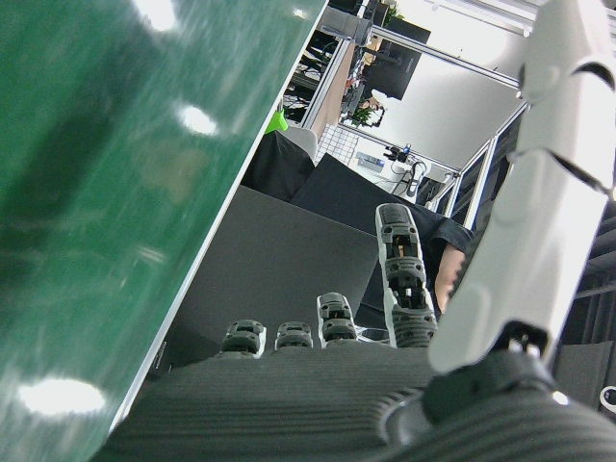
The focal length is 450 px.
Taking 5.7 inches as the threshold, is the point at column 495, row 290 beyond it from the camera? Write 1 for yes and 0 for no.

0

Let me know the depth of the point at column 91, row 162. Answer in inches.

4.4

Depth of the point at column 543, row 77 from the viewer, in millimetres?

86

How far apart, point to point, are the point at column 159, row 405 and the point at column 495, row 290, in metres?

0.069

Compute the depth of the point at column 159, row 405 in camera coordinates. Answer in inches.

3.5

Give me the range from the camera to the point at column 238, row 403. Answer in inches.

3.4

